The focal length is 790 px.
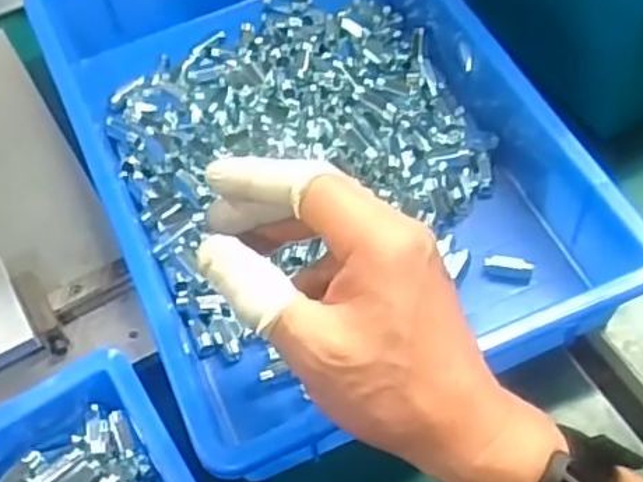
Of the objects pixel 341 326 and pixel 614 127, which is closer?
pixel 341 326

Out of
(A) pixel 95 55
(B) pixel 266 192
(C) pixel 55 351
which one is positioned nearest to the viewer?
(B) pixel 266 192

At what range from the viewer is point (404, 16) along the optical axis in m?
0.557

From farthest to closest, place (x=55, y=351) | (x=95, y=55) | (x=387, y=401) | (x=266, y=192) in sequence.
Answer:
(x=95, y=55) > (x=55, y=351) > (x=266, y=192) > (x=387, y=401)

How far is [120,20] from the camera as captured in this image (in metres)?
0.575

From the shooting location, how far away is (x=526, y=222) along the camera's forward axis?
1.533 ft

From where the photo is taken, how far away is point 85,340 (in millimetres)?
424

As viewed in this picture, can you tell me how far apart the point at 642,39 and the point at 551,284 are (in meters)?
0.136

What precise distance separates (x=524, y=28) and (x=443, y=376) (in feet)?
0.980

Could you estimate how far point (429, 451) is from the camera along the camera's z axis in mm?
293

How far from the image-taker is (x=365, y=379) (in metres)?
0.287

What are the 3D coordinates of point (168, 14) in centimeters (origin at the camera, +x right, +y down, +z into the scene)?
(-10.8, -16.0, 59.0)

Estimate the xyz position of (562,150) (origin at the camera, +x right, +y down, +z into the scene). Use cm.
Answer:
(13.1, -4.8, 42.8)

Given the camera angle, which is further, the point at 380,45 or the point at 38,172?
the point at 380,45

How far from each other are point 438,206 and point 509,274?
57mm

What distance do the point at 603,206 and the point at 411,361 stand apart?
0.564ft

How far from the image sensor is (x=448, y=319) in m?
0.305

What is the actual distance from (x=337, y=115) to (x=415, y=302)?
0.216m

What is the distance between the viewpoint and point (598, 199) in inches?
15.95

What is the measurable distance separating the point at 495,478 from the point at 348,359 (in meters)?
0.072

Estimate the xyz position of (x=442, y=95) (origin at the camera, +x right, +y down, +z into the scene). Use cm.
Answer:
(7.9, -9.3, 51.9)

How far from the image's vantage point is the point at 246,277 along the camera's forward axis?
0.299 meters

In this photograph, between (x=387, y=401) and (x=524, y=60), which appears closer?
(x=387, y=401)
